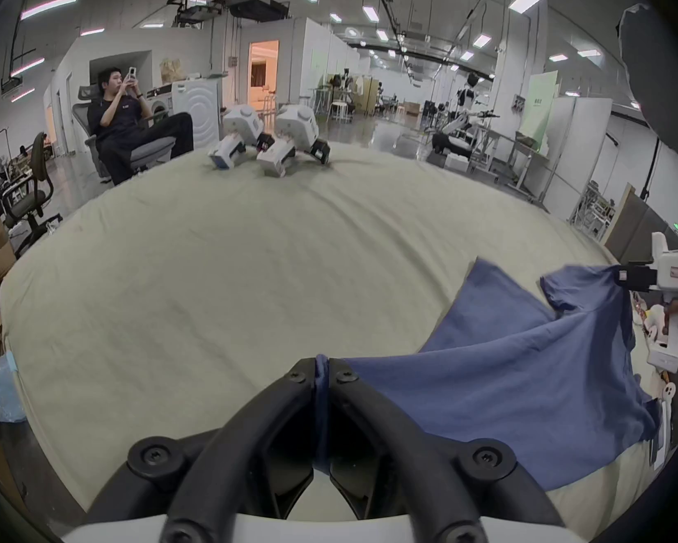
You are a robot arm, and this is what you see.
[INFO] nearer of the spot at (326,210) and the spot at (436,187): The spot at (326,210)
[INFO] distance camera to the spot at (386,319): 26.4 cm
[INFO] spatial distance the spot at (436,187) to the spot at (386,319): 53.5 cm
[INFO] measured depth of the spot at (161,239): 30.8 cm
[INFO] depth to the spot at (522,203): 73.9 cm
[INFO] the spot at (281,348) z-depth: 22.0 cm
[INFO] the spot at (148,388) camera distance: 15.5 cm
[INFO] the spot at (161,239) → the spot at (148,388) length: 25.2 cm
